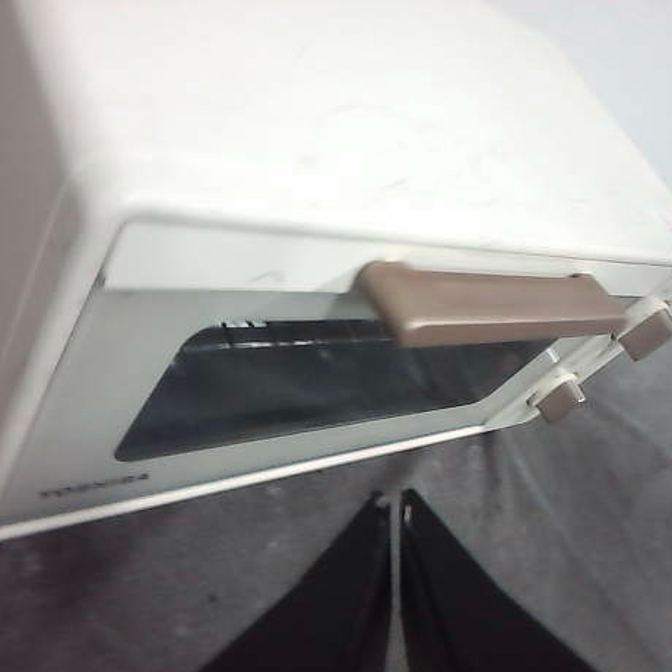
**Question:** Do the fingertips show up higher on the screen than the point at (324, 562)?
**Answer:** Yes.

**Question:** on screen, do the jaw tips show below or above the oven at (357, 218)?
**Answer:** Below.

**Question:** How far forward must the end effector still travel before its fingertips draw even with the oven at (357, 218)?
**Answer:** 2.7 inches.

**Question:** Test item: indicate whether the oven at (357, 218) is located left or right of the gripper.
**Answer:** Left.

